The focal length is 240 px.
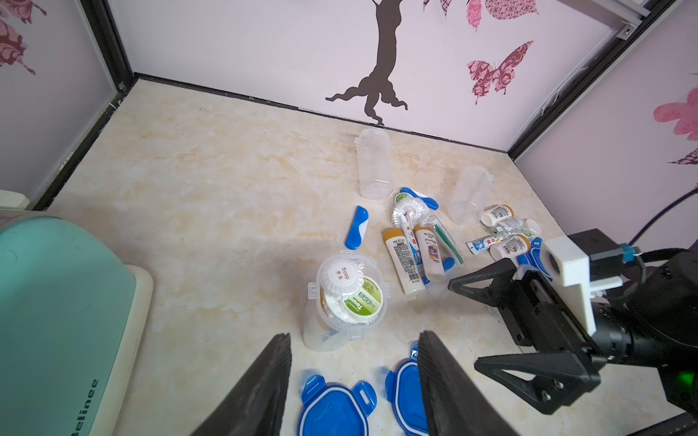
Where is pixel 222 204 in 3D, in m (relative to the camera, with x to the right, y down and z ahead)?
(-0.223, -0.007, 0.421)

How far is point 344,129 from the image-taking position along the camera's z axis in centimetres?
66.3

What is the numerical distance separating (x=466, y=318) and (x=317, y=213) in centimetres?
32.9

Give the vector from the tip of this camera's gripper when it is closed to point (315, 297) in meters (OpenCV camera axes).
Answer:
(-0.038, 0.035, 0.156)

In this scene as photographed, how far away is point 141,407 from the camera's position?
25.8cm

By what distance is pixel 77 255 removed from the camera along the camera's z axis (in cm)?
19.7

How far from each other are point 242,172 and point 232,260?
0.174 metres

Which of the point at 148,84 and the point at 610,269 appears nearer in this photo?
the point at 610,269

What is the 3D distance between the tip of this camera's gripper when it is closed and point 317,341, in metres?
0.239

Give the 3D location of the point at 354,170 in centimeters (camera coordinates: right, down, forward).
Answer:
(0.6, -8.5, 58.0)

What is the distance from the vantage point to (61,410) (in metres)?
0.188

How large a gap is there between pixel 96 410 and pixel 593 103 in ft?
3.864

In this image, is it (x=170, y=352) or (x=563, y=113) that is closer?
(x=170, y=352)

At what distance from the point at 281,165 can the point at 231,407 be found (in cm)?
48.9

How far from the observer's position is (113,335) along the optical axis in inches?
9.53

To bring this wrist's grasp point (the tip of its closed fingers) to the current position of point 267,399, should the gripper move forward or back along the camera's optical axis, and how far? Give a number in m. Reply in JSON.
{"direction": "back", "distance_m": 0.022}

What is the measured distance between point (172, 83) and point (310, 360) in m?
0.645

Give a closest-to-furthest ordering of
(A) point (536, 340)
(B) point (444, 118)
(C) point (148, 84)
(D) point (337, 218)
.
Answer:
(A) point (536, 340), (D) point (337, 218), (C) point (148, 84), (B) point (444, 118)

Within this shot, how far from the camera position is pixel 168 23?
0.505 m

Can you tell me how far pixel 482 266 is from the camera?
52.9 centimetres

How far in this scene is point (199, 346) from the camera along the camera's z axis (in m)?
0.302

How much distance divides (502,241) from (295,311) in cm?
48.4

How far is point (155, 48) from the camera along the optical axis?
52.8 centimetres

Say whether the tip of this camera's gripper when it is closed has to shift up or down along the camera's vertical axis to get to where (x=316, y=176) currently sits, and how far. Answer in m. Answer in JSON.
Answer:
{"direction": "up", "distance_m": 0.117}

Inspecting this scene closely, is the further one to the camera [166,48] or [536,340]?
[166,48]

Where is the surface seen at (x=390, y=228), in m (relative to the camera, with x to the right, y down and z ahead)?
(0.082, 0.039, 0.511)

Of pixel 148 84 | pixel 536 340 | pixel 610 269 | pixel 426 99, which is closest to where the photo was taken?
pixel 610 269
